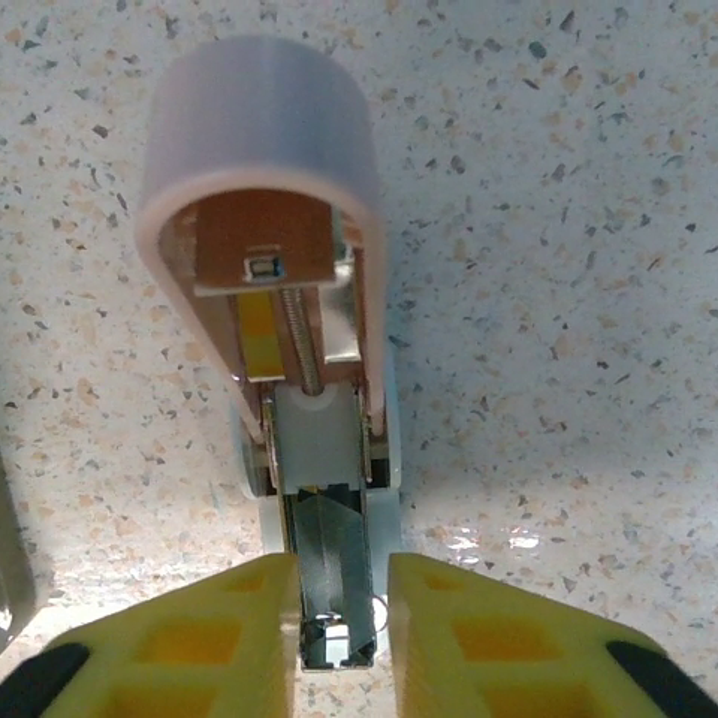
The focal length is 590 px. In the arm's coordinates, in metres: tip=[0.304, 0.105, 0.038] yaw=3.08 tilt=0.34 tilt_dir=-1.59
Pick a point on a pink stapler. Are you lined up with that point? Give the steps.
Pink stapler: at (265, 150)
Where the gripper would land: (343, 557)
Error right in the picture ≈ -0.004 m
Error up in the picture ≈ 0.056 m
Picture right, in the arm's axes = (cos(yaw), sin(yaw)) = (cos(3.08), sin(3.08)) = (-0.998, 0.062)
Picture up, in the arm's axes = (-sin(yaw), cos(yaw)) = (-0.062, -0.998)
Move = error right · picture right + error up · picture up = -0.004 · (-0.998, 0.062) + 0.056 · (-0.062, -0.998) = (0.001, -0.056) m
Goal = tip + move = (0.304, 0.105) + (0.001, -0.056) = (0.305, 0.049) m
Length of the move = √(0.001² + (-0.056)²) = 0.056 m
Lined up (within 0.02 m)? 0.056 ≥ 0.02, so no
